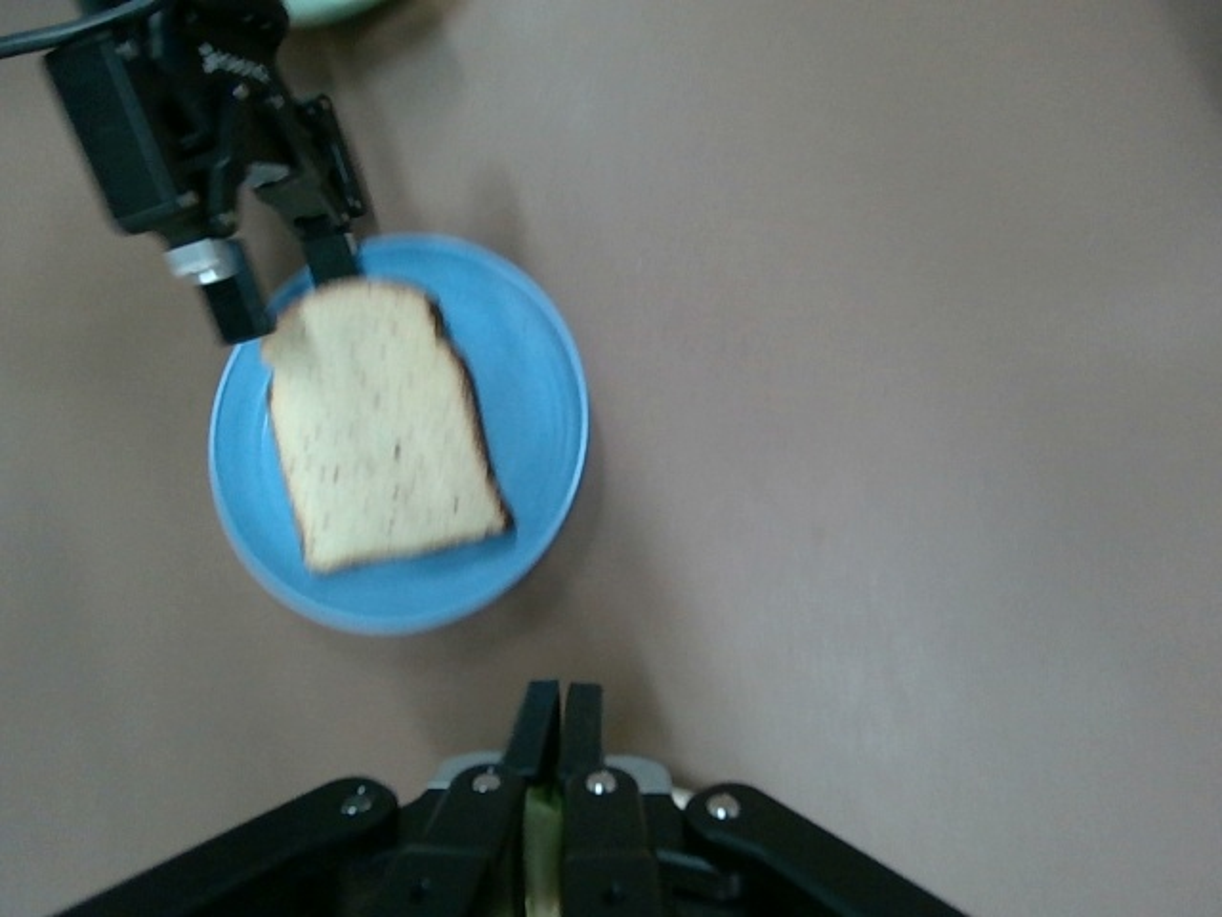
1. The bread at <371, 402> lands on which side, left or right, if the image is flipped top-to-bottom?
A: left
B: right
A
2. If you were moving the bread at <371, 402> instead, would you move it right or left, as the camera sees it, to put it dead centre?
A: right
B: left
A
